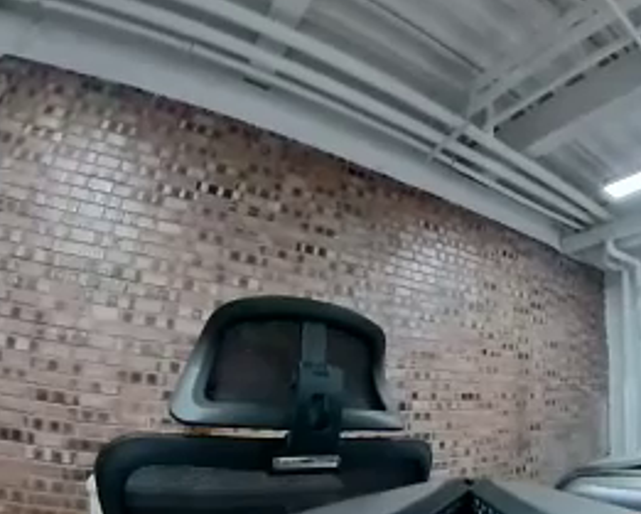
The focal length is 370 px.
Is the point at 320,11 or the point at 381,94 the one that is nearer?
the point at 320,11

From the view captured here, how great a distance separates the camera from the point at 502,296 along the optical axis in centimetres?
244.7

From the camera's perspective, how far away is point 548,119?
2078 mm

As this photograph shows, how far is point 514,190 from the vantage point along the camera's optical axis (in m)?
2.55

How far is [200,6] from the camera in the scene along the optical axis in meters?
1.59

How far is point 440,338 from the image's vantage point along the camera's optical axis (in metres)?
2.17

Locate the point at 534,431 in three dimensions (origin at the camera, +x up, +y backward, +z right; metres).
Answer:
(-1.311, -2.226, 1.509)

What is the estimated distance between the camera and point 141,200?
5.916 feet

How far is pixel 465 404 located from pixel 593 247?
2068mm

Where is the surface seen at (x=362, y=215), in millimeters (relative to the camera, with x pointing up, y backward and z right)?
(245, -2201, 234)

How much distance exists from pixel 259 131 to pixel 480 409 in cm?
214.2

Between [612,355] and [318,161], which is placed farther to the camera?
[612,355]

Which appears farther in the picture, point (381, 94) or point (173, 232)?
point (381, 94)

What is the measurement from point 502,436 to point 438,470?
59.4 centimetres

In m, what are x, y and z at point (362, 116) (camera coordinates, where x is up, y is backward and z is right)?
(0.784, -2.077, 0.200)

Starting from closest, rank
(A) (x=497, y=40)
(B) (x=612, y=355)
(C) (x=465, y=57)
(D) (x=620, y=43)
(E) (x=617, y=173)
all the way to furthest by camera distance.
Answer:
(D) (x=620, y=43) < (A) (x=497, y=40) < (C) (x=465, y=57) < (E) (x=617, y=173) < (B) (x=612, y=355)

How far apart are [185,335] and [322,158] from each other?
1.19m

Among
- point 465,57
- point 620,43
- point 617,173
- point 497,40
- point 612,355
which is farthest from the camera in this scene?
point 612,355

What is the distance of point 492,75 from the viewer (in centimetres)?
199.1

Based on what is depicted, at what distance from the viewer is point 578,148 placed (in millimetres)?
2401

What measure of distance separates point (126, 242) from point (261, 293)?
2.145 ft

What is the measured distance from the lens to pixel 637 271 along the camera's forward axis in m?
2.51

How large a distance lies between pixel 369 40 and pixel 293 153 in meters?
0.79
